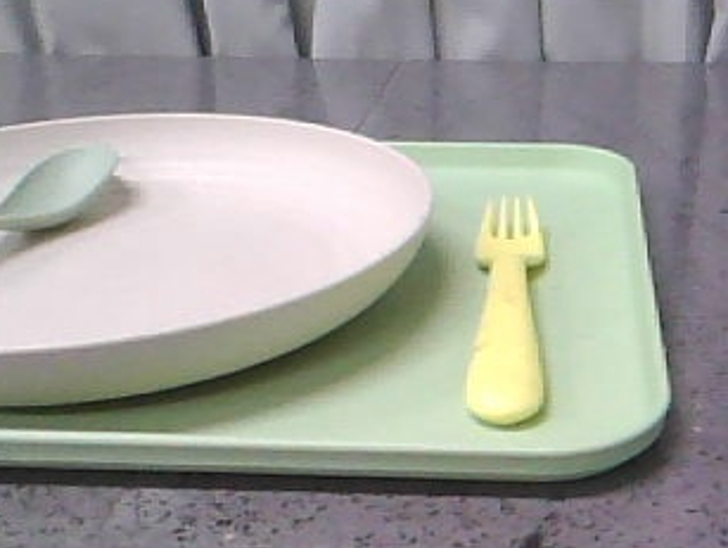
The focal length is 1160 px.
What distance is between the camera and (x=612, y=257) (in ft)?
1.391

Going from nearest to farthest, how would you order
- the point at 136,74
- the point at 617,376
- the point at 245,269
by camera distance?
the point at 617,376, the point at 245,269, the point at 136,74

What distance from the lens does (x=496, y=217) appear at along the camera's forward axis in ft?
1.531

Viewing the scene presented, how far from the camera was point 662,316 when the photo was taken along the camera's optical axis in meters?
0.378

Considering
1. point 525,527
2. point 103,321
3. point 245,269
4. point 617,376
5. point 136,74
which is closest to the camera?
point 525,527

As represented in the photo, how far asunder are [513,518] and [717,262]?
0.180 metres

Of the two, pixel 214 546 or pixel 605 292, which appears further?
pixel 605 292

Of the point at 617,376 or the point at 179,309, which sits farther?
the point at 179,309

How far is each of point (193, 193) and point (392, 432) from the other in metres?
0.222

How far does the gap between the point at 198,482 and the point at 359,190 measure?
18.6cm

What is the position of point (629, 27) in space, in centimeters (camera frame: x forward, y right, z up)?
(72.5, 16.5, 15.4)

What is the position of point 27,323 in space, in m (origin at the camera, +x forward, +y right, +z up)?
(0.395, -0.108, -0.017)

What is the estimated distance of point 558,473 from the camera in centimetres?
28.3

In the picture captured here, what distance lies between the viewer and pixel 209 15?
770 mm

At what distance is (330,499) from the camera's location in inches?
11.47

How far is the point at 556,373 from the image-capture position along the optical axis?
0.341 m

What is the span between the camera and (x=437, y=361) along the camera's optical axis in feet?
1.166

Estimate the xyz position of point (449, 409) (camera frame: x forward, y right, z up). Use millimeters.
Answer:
(326, 24, -38)

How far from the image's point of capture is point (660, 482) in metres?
0.287

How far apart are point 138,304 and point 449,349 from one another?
0.365ft

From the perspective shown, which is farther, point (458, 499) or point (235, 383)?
point (235, 383)

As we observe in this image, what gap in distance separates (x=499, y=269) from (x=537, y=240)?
0.109ft

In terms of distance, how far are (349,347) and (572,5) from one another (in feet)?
1.381
